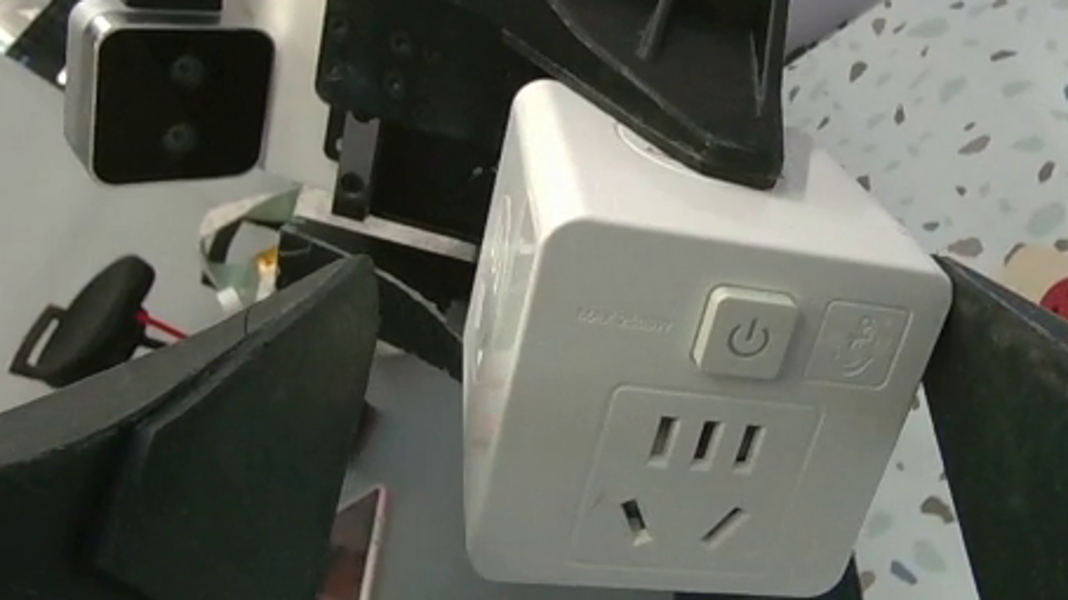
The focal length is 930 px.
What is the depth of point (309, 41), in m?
0.231
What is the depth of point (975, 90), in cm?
59.1
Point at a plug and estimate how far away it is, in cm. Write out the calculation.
Location: (697, 351)
Edges: (651, 587), (733, 186)
Size in pixels = sqrt((733 - 651)^2 + (587 - 186)^2) = 409 px
Physical size ≈ 5.5 cm
Depth = focal length * physical size / size in pixels = 930 * 5.5 / 409 = 12.5 cm
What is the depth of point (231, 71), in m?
0.229
